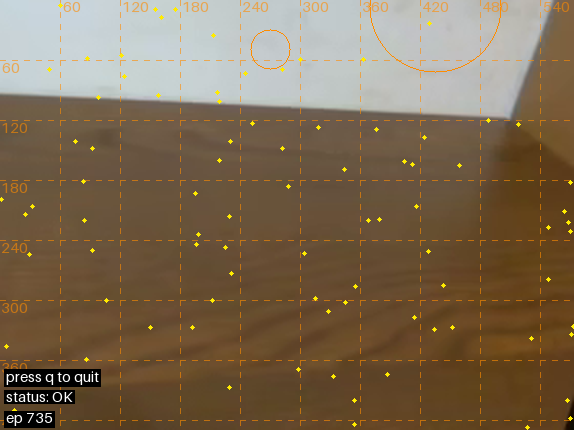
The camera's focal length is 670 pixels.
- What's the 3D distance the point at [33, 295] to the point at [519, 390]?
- 26.3 cm
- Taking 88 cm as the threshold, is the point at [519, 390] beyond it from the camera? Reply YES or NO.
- NO
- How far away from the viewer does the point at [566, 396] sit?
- 37.0 cm
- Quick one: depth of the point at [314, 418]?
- 31.7 cm
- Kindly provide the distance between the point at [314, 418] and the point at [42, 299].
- 15.4 cm
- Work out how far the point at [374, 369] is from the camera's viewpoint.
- 35.6 cm
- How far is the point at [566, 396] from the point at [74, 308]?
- 26.5 cm
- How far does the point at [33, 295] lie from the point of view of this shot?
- 34.6 cm
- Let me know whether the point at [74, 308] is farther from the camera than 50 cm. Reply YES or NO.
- NO
